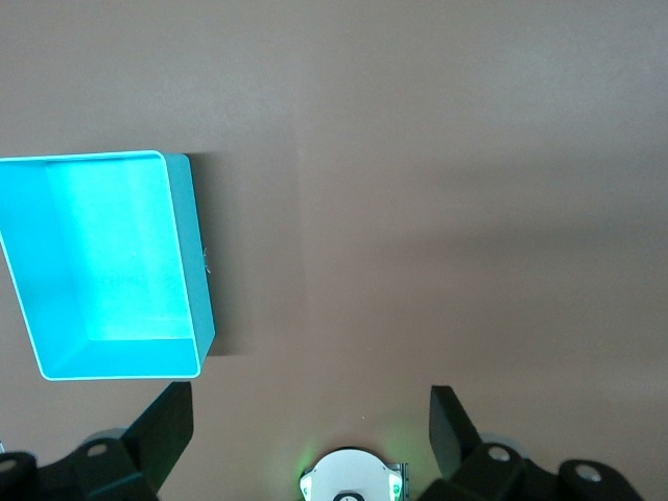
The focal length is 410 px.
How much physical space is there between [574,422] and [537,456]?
3.70 inches

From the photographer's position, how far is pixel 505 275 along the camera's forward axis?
0.63m

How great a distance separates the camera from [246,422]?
0.73 metres

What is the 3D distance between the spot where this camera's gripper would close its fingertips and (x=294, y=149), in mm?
475

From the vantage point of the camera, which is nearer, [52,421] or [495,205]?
[495,205]

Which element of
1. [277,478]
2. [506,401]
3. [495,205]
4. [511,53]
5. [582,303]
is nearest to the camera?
[511,53]

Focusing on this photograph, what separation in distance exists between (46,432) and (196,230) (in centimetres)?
51.2

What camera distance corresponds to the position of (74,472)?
0.10m

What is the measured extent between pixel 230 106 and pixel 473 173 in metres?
0.36

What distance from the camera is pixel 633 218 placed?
23.60 inches

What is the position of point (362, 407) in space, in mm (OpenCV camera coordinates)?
(45, 269, 711)

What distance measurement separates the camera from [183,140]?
0.59 metres

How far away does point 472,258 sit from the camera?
2.050 feet

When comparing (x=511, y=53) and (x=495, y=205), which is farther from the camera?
(x=495, y=205)

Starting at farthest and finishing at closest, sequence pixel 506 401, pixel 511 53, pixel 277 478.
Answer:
pixel 277 478
pixel 506 401
pixel 511 53

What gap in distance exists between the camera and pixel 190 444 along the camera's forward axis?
0.74 m

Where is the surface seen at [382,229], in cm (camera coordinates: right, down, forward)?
(6.9, -3.9, 61.5)

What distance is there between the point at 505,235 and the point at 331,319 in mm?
302

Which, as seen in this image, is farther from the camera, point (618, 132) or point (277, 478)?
point (277, 478)

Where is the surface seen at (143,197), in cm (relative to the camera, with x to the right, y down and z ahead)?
(-29.6, -8.7, 61.5)

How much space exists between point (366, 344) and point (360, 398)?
0.10m

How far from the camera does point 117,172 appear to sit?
0.60 metres

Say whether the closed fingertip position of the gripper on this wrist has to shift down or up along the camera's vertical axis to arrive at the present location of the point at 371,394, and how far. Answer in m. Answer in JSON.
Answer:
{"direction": "down", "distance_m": 0.179}

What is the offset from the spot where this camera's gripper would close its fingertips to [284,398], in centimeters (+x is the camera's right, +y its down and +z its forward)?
(-8.3, 18.9, 54.5)

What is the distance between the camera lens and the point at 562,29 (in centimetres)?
52.9

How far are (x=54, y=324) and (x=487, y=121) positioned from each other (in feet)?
2.38

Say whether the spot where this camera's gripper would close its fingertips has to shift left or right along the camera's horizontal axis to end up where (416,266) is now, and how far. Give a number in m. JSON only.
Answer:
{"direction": "right", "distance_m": 0.134}
